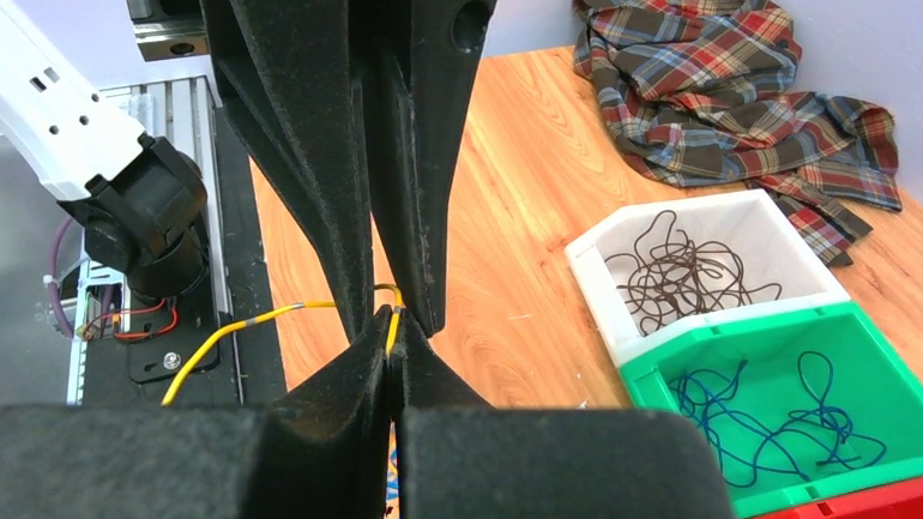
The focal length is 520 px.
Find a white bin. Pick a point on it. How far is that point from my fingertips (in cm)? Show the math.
Where the fingertips would meet: at (397, 320), depth ~ 14.9 cm
White bin: at (735, 218), depth ~ 46.8 cm
Forward = object depth - fingertip depth = 46.8 - 14.9 = 31.9 cm
Right of the fingertips ~ 29.5 cm
Down from the fingertips ~ -5.0 cm
Total distance = sqrt(forward**2 + right**2 + down**2) = sqrt(31.9**2 + 29.5**2 + (-5.0)**2) = 43.7 cm
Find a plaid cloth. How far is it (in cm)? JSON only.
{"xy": [689, 50], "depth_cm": 62.7}
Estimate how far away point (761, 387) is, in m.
0.428
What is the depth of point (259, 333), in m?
0.454
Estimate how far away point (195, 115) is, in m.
0.622
